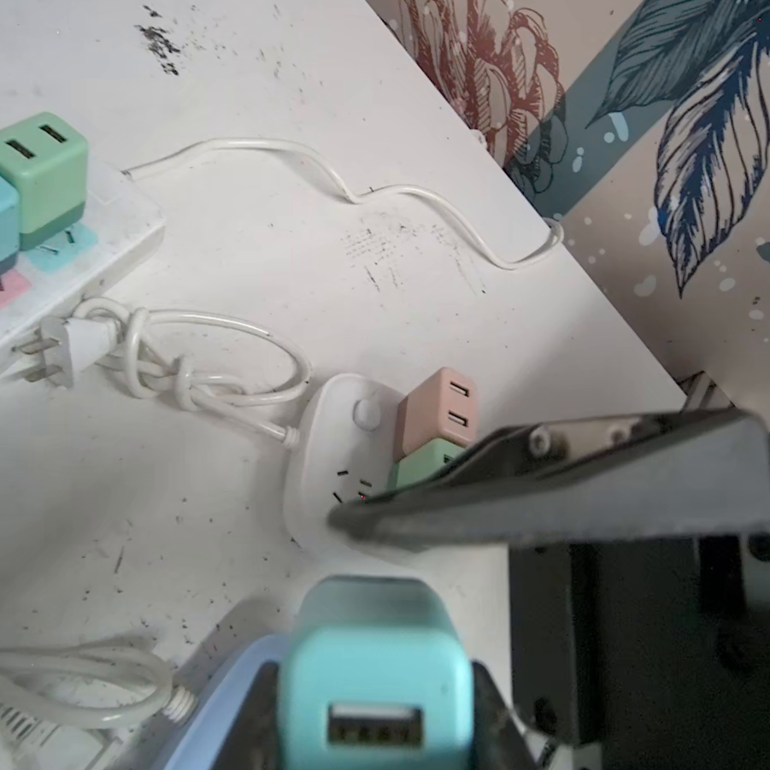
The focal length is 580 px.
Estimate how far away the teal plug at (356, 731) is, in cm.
7.5
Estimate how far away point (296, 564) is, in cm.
30.3
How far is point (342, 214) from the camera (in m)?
0.447
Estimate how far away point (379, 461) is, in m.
0.321
